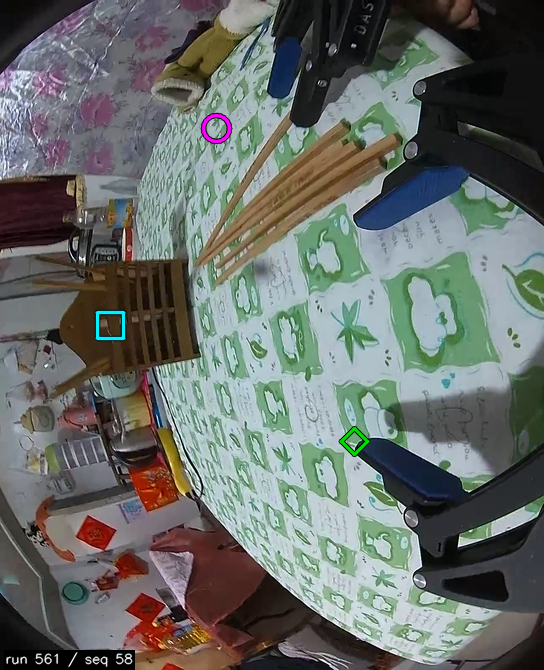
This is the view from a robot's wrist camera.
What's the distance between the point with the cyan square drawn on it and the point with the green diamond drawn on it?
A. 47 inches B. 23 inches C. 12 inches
C

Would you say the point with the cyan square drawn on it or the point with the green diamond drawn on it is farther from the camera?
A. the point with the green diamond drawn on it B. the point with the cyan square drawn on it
B

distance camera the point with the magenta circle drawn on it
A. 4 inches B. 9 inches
B

